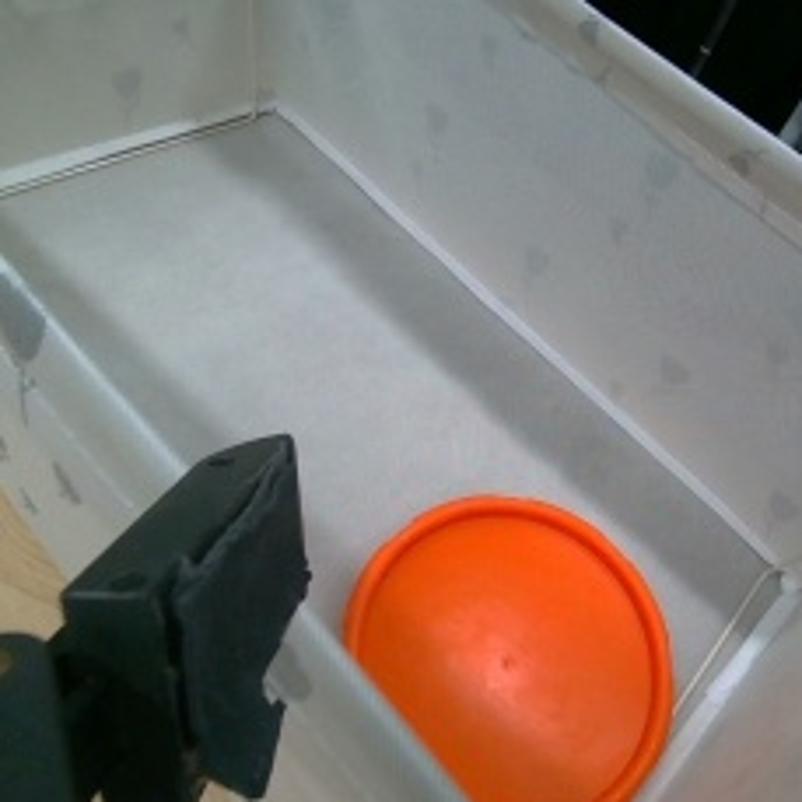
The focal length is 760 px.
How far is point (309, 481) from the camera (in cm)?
37.0
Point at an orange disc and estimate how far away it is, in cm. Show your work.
Pixel: (506, 635)
Edges: (417, 519), (636, 787)
Span in the image = √((636 - 417)² + (787 - 519)²) = 346 px
True span ≈ 14.5 cm
Depth = focal length · true span / span in the image = 760 · 14.5 / 346 = 31.8 cm
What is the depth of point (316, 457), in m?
0.378
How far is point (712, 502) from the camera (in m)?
0.427
